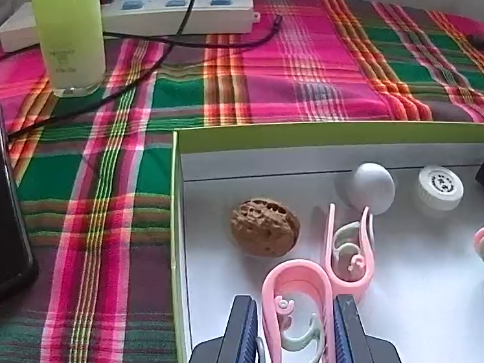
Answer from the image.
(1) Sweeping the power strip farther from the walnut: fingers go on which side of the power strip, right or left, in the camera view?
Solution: right
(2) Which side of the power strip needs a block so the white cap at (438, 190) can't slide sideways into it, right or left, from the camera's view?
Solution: right
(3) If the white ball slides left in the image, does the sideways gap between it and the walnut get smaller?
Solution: yes
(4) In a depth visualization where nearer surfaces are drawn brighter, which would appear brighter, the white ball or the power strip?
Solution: the white ball
